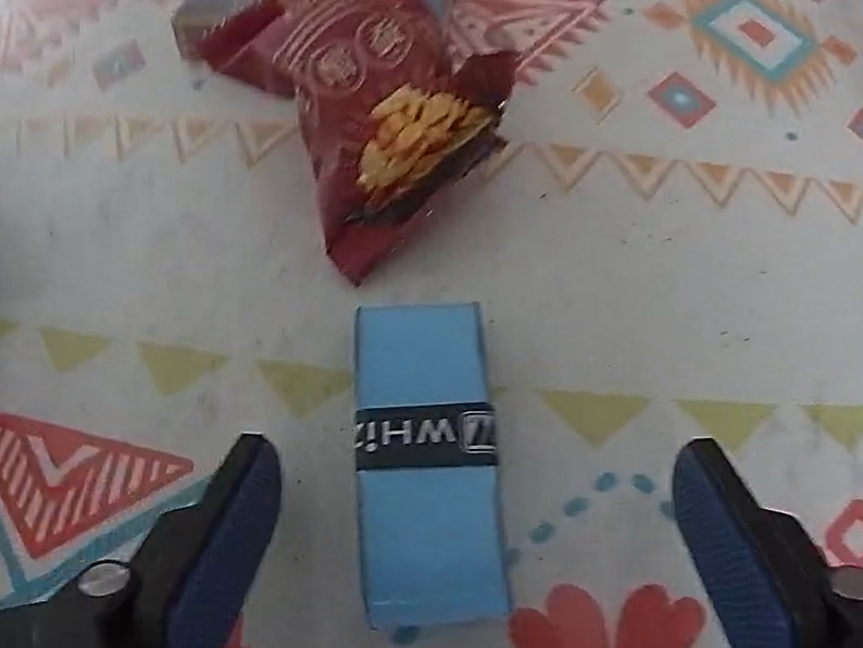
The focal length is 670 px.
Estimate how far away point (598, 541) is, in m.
0.123
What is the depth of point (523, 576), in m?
0.119
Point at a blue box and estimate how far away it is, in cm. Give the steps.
Location: (423, 413)
Endpoints: (357, 470), (496, 458)
Size in pixels = sqrt((496 - 357)**2 + (470 - 458)**2) = 140 px
True size ~ 2.5 cm
Distance from the camera = focal length * true size / size in pixels = 670 * 2.5 / 140 = 12.0 cm
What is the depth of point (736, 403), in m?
0.141
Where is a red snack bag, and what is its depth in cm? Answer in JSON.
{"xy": [392, 124], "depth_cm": 14.8}
